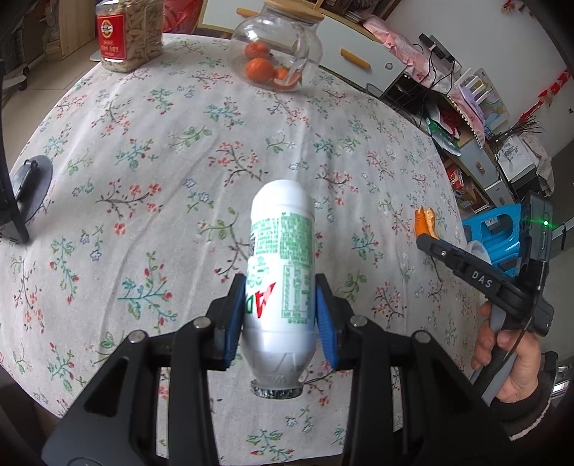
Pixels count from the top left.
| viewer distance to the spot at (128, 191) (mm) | 151 |
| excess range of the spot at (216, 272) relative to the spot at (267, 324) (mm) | 67 |
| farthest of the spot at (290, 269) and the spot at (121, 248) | spot at (121, 248) |
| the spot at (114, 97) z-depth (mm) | 177 |
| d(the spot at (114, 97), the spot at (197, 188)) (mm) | 179 |
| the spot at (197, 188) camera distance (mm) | 176 |
